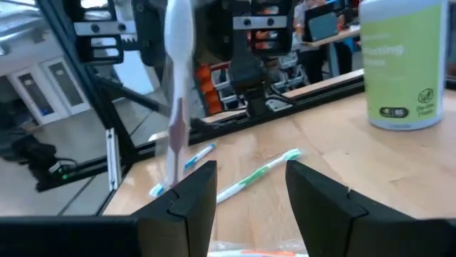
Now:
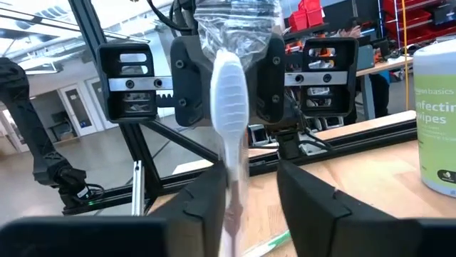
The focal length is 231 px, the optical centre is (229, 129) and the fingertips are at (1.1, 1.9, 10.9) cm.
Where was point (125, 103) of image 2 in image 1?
[92, 49]
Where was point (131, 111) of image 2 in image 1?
[99, 56]
